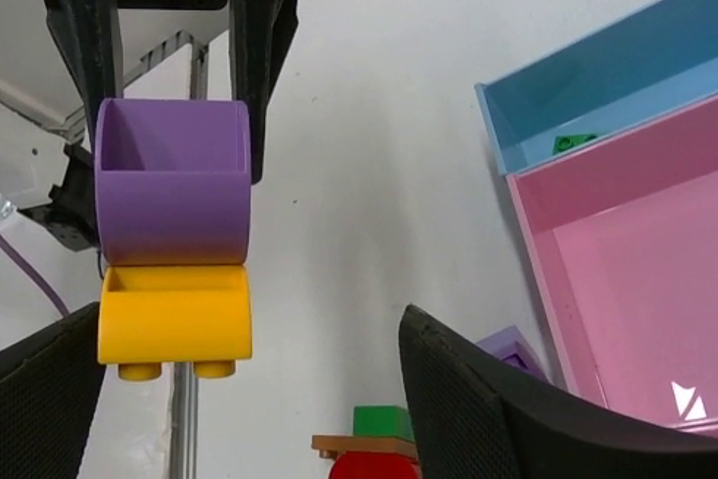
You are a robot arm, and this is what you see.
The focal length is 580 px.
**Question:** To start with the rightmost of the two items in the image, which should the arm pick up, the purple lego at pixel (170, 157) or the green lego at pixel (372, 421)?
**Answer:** the green lego

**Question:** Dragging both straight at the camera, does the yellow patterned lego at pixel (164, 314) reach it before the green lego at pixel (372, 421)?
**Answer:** yes

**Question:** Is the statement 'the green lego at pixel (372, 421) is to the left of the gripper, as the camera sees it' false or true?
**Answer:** false

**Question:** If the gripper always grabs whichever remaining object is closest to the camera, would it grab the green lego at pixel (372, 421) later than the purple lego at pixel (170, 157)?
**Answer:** yes

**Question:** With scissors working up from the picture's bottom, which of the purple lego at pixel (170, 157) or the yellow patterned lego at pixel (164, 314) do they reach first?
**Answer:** the yellow patterned lego

